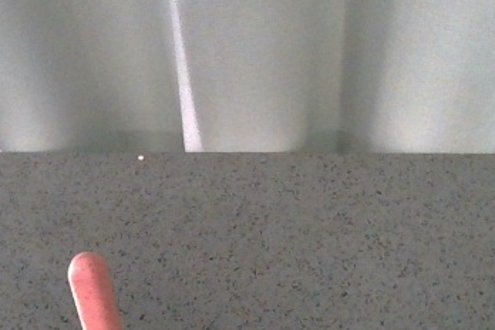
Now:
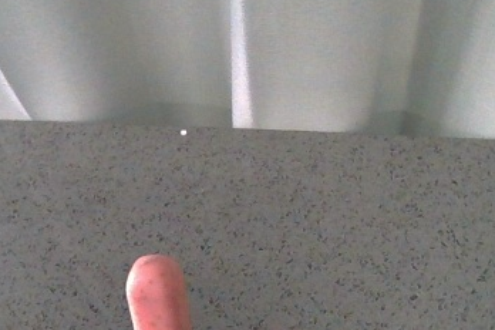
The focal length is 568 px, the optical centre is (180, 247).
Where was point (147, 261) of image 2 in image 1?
[85, 254]
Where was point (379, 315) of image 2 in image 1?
[314, 311]
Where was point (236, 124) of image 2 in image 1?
[188, 148]
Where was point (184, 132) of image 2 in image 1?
[141, 158]
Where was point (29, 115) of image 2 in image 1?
out of view
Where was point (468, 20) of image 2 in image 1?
[379, 52]
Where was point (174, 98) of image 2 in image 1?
[131, 127]
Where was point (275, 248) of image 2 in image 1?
[224, 257]
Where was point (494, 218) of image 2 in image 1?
[412, 222]
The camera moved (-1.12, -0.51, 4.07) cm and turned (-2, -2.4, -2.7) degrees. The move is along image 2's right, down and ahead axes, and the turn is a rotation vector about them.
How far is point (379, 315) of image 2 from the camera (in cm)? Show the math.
Same point in image 1: (314, 311)
Lens distortion: small
Corrected for the turn = (314, 311) rotated by (2, 2.4, 2.7) degrees = (336, 298)
Shift in x = 336 - 379 = -43 px
Pixels from centre = 336 - 180 = 156 px
Depth = (focal length · move right - pixels from centre · move ahead) / shift = (568 · (-1.12) - 156 · 4.07) / (-43) = (-636.16 - 634.92) / (-43) = -1271.08 / (-43) = 29.6 cm
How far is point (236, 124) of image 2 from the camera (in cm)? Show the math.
Same point in image 1: (188, 148)
Lens distortion: small
Corrected for the turn = (188, 148) rotated by (2, 2.4, 2.7) degrees = (217, 128)
Shift in x = 217 - 236 = -19 px
Pixels from centre = 217 - 180 = 37 px
Depth = (focal length · move right - pixels from centre · move ahead) / shift = (568 · (-1.12) - 37 · 4.07) / (-19) = (-636.16 - 150.59) / (-19) = -786.75 / (-19) = 41.4 cm
